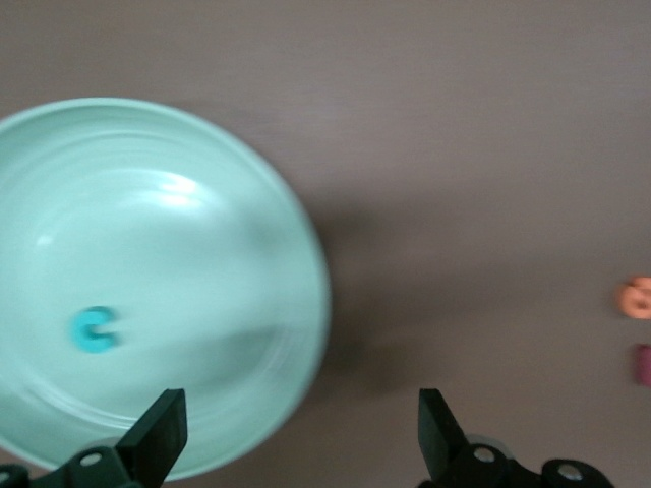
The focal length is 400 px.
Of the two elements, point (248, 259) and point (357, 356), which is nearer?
point (248, 259)

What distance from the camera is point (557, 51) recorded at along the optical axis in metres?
0.22

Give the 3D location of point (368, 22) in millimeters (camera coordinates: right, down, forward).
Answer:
(21, -119, 206)

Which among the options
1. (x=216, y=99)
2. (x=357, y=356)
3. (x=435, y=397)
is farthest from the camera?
(x=357, y=356)

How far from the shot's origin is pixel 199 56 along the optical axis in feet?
0.66

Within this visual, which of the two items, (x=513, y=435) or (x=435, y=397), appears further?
(x=513, y=435)

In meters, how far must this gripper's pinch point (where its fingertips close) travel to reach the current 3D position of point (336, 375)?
0.08

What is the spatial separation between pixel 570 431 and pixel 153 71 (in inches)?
13.15

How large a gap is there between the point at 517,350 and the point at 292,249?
15.6cm

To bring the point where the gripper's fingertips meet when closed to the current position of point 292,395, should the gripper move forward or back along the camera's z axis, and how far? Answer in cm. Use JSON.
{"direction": "forward", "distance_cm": 4.6}

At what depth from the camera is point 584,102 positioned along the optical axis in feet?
0.73

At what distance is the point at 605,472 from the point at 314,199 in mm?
271

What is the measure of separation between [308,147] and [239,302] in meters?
0.09

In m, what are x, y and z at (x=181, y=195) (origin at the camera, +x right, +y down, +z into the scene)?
(-0.077, -0.028, 0.206)

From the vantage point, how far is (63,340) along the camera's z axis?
0.695 ft

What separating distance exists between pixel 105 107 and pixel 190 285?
0.10m

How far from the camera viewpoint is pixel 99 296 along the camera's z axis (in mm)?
211

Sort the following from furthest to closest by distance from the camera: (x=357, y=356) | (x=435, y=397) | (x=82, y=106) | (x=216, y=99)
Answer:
(x=357, y=356)
(x=216, y=99)
(x=82, y=106)
(x=435, y=397)

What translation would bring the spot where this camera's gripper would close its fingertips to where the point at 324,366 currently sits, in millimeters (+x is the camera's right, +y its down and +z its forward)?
(8, 8, 72)

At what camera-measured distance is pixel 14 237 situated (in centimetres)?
20.0

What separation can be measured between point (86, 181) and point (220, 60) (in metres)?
0.09

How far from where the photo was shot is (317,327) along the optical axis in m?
0.20

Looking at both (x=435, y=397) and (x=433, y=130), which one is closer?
(x=435, y=397)

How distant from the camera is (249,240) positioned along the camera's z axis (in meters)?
0.21

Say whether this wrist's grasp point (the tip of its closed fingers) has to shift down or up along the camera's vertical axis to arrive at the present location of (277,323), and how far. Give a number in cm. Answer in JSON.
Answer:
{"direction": "up", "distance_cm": 2.0}

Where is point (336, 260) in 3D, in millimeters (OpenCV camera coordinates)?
(4, 7, 226)

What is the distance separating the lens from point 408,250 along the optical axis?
22.9 cm
